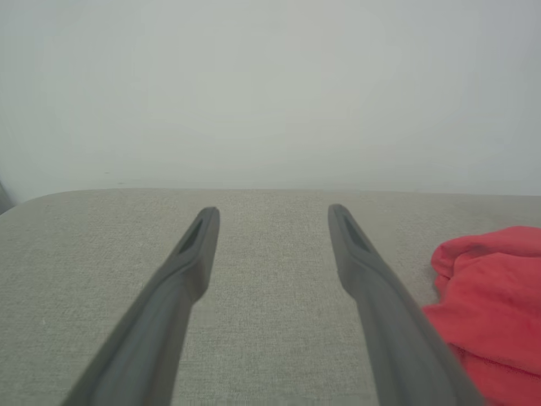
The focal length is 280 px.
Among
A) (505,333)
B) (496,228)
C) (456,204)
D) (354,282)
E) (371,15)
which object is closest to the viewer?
(354,282)

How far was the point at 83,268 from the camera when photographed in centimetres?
30.0

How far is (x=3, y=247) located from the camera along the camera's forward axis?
0.334m

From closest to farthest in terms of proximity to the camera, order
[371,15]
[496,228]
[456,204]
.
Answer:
[496,228] < [456,204] < [371,15]

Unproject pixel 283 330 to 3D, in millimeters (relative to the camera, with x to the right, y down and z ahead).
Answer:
(11, 109, 240)

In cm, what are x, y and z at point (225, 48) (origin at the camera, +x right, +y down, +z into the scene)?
(-8.8, -30.3, 53.2)

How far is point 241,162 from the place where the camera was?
25.66 inches

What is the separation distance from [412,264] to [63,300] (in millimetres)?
360

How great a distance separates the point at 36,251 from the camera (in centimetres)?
32.6

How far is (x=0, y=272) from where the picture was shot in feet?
0.976

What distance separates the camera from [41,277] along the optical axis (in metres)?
0.290

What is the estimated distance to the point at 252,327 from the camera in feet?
0.793

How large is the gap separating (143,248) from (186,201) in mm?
126

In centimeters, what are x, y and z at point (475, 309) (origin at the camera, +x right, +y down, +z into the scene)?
(15.6, 8.2, 20.1)

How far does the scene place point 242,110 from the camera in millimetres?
593

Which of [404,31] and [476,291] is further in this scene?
[404,31]

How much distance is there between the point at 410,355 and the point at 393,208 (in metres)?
0.403

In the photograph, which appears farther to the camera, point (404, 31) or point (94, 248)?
point (404, 31)

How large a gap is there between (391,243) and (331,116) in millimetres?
356

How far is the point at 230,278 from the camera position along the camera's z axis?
0.946ft

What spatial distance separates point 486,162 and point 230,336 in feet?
2.467

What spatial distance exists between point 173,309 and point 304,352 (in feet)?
0.618

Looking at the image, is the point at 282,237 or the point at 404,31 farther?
the point at 404,31
